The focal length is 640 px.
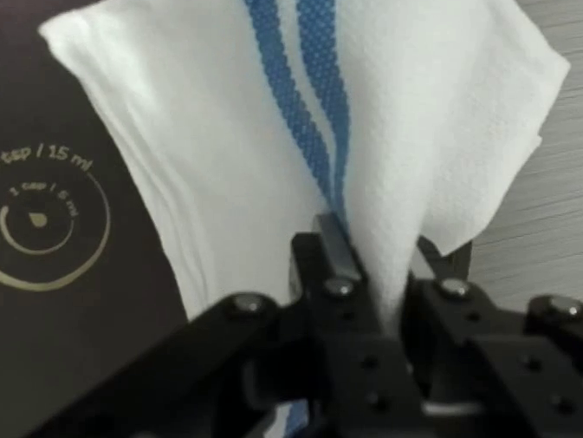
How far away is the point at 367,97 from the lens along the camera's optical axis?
0.477ft

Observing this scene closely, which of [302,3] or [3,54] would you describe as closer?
[302,3]

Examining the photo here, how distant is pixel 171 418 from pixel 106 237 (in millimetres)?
181

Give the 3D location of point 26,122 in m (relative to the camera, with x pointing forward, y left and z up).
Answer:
(0.244, 0.106, 0.038)

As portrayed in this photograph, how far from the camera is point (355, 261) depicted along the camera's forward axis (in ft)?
0.48

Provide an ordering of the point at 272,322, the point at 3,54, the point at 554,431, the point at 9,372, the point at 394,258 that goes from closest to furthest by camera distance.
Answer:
the point at 554,431
the point at 272,322
the point at 394,258
the point at 3,54
the point at 9,372

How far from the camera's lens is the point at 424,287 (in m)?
0.14

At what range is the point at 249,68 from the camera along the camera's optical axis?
0.527 feet

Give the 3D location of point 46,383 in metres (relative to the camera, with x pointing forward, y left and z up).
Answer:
(0.275, 0.108, -0.072)

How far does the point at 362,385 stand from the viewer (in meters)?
0.10

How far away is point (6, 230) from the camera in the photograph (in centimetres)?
25.4

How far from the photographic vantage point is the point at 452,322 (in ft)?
0.40

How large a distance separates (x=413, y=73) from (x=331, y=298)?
55mm

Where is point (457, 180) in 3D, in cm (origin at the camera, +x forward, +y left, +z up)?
(16.0, -4.1, 1.0)

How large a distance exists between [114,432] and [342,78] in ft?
0.31

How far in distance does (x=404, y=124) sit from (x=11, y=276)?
18.9cm

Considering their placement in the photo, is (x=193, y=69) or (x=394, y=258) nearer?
(x=394, y=258)

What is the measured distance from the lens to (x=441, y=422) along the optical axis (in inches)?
3.91

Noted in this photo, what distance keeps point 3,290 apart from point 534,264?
0.24 m

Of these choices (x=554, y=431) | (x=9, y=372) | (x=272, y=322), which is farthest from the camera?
(x=9, y=372)

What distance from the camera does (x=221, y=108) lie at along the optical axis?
6.62 inches

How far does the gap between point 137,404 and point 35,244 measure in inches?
7.25

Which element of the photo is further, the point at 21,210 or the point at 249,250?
the point at 21,210
